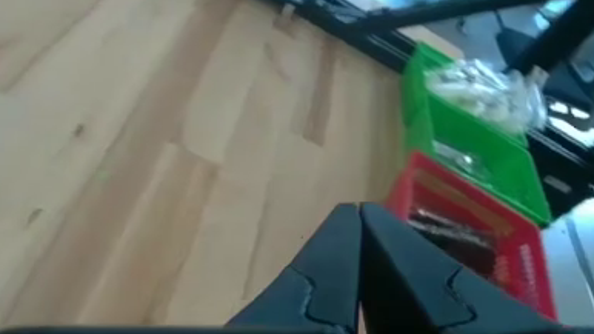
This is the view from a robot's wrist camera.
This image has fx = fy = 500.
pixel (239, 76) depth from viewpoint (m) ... 0.49
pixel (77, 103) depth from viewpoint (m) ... 0.37
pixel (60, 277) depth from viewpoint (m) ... 0.29
